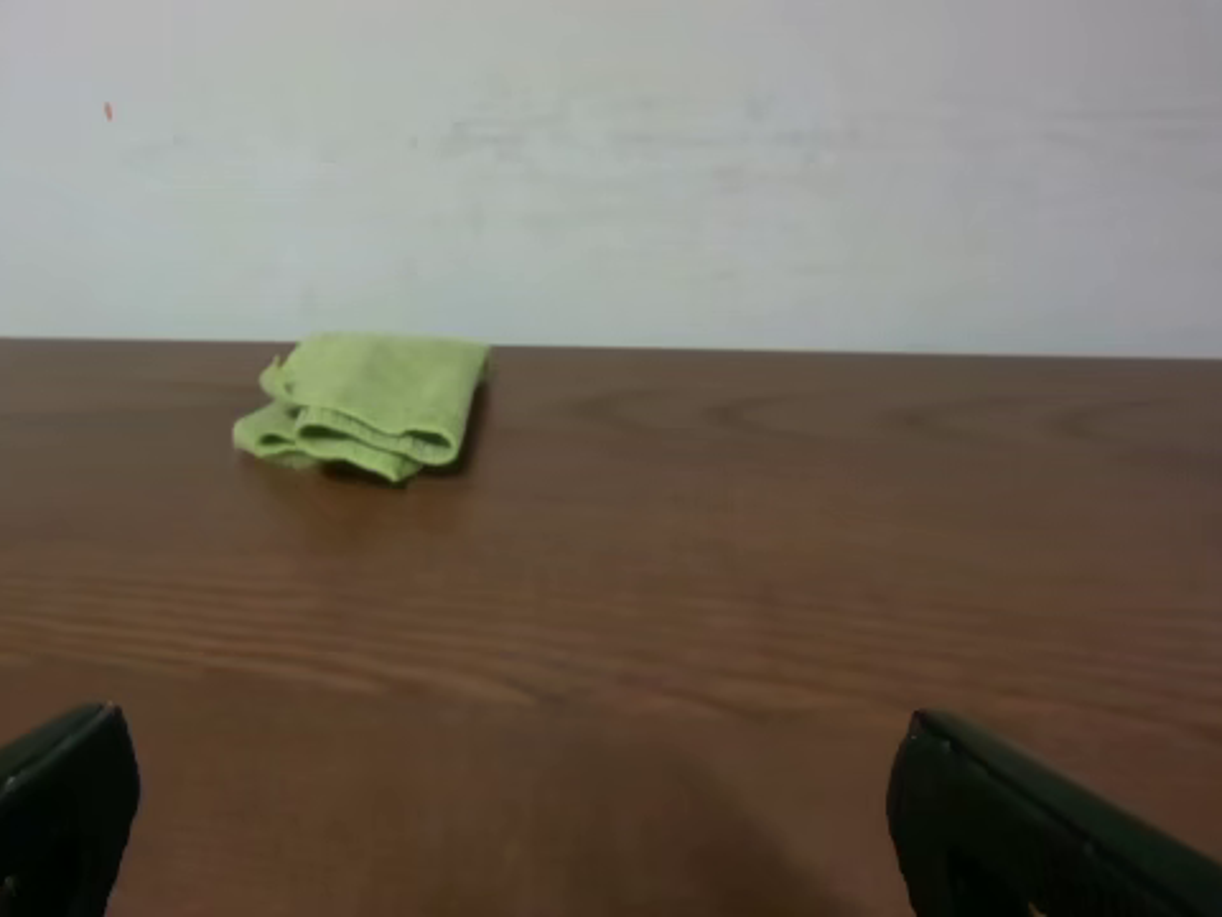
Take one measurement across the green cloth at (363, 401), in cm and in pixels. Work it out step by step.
Real size ≈ 12.4 cm
Opposite edges: (264, 387), (468, 416)
Size in the image = √((468 − 264)² + (416 − 387)²) = 206 px
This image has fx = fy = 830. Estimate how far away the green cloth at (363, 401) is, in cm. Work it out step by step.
Distance from the camera = focal length × real size / size in the image = 830 × 12.4 / 206 = 50.0 cm
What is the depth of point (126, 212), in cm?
66.2
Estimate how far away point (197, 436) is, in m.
0.533
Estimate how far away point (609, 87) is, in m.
0.560
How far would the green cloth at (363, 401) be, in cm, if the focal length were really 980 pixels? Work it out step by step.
Distance from the camera = focal length × real size / size in the image = 980 × 12.4 / 206 = 59.0 cm
